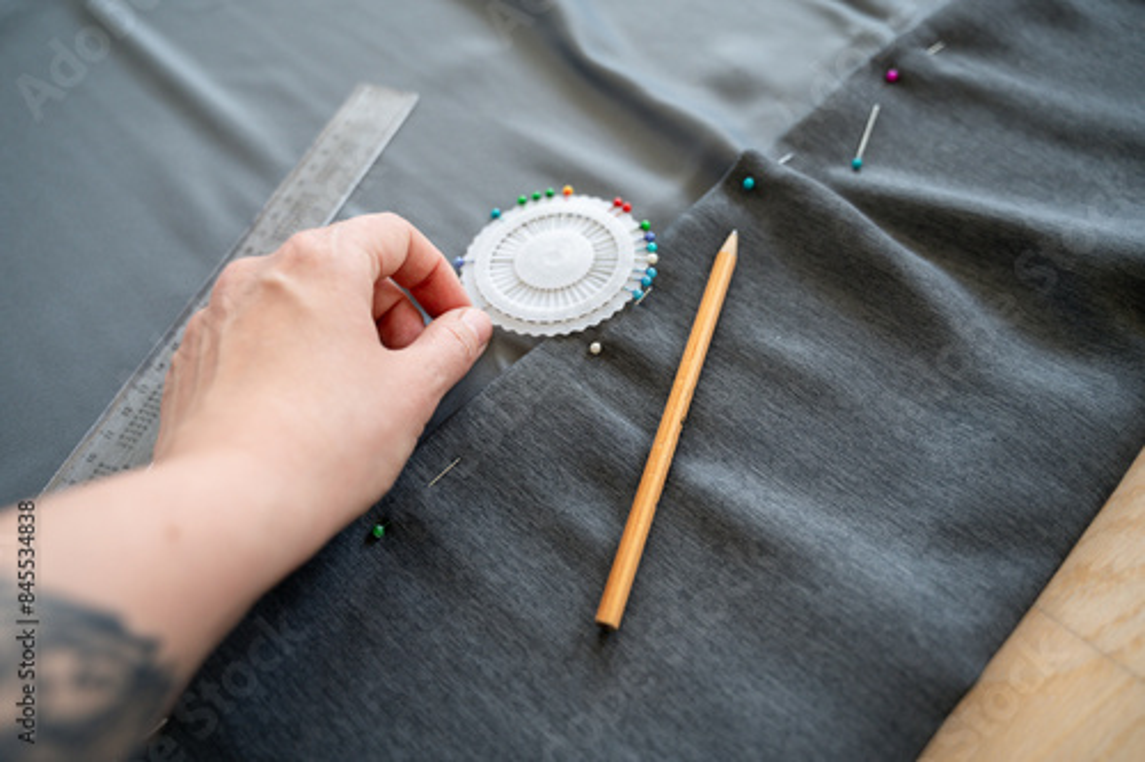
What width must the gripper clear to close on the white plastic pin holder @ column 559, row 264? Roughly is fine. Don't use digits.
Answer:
Eight centimetres
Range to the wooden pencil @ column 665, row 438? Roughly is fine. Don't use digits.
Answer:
Thirty-three centimetres
